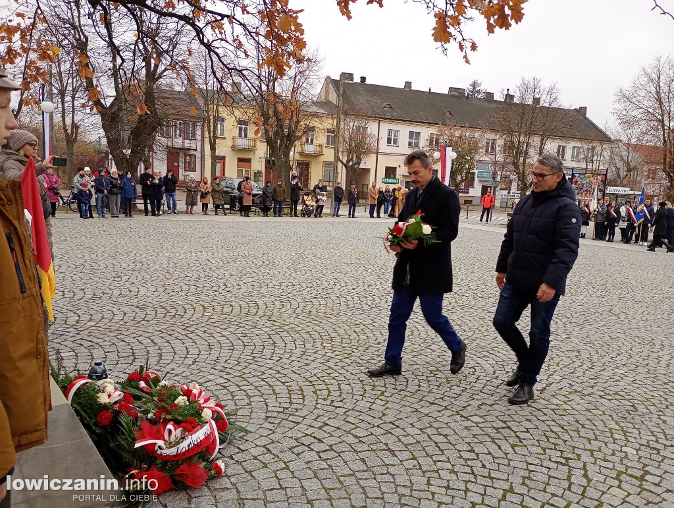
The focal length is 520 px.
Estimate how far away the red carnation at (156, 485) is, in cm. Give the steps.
Endpoints: (144, 471), (168, 491)
Real size ≈ 17.0 cm
Apparent size = √((168 - 144)² + (491 - 471)²) = 31 px
Depth = focal length · real size / apparent size = 520 · 17.0 / 31 = 285.2 cm
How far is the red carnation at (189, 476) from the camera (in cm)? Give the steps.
Endpoints: (180, 465), (204, 483)
Real size ≈ 16.5 cm
Apparent size = √((204 - 180)² + (483 - 465)²) = 30 px
Depth = focal length · real size / apparent size = 520 · 16.5 / 30 = 286.0 cm
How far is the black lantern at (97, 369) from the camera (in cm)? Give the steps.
Endpoints: (87, 374), (107, 374)
Real size ≈ 14.0 cm
Apparent size = 107 - 87 = 20 px
Depth = focal length · real size / apparent size = 520 · 14.0 / 20 = 364.0 cm
